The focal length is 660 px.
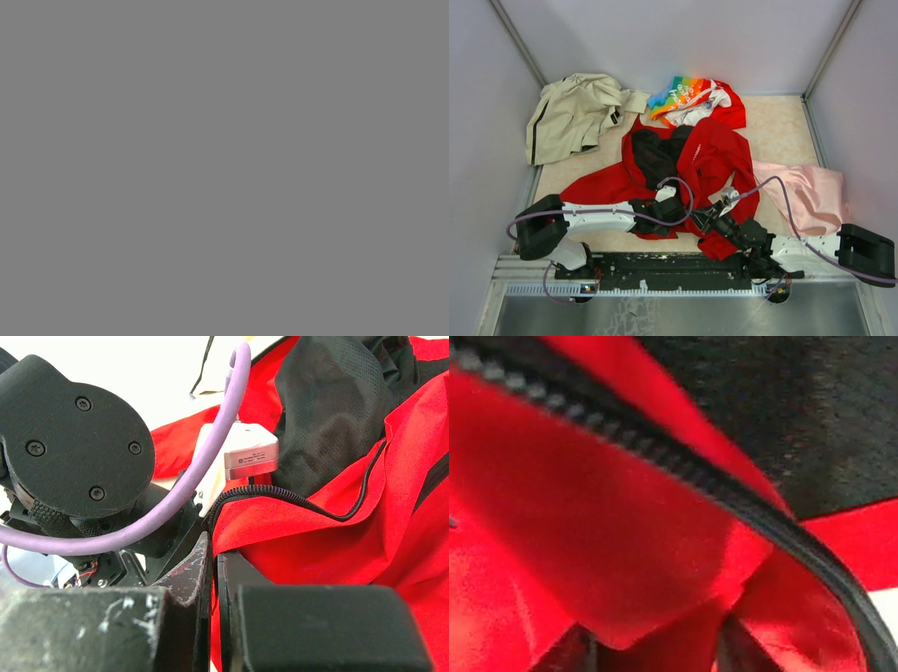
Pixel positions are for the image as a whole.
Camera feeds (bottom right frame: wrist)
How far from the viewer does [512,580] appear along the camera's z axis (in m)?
0.138

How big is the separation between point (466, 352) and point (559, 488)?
0.149ft

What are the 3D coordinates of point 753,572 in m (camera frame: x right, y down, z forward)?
(0.017, 0.014, 0.136)

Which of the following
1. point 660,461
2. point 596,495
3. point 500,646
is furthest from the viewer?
point 500,646

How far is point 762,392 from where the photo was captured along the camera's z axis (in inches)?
4.74

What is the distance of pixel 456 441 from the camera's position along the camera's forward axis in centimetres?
11.6

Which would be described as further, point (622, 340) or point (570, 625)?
point (570, 625)

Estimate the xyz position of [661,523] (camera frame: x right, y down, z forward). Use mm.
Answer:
(-2, 4, 125)

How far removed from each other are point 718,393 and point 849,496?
3.7 centimetres

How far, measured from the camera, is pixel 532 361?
0.084 m

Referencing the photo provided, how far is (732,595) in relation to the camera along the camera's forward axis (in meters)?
0.140

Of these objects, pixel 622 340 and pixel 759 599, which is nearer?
pixel 622 340

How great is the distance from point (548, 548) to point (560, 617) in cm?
2.0

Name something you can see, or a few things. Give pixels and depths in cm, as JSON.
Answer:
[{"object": "zipper", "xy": [611, 426], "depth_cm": 9.3}]

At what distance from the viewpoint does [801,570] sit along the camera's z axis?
0.136 meters

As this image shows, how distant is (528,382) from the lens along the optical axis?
0.084 m

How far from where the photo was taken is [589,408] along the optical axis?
3.55 inches

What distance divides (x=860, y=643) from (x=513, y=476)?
80mm
